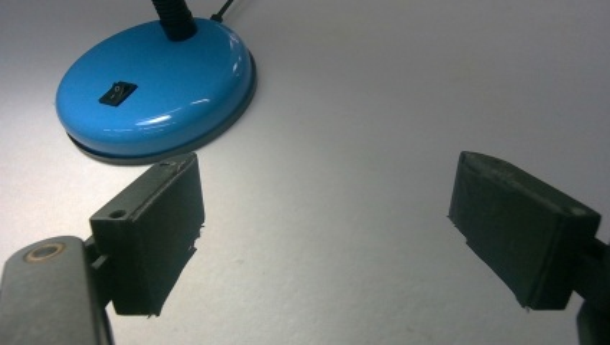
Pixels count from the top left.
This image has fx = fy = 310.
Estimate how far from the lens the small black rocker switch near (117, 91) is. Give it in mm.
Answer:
204 mm.
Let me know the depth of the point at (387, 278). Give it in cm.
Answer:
That's 14.5 cm.
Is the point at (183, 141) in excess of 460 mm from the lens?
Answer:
No
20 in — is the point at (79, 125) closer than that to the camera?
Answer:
Yes
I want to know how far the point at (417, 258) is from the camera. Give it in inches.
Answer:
Looks like 5.9 in.
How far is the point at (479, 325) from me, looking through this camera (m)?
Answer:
It's 0.131 m away.
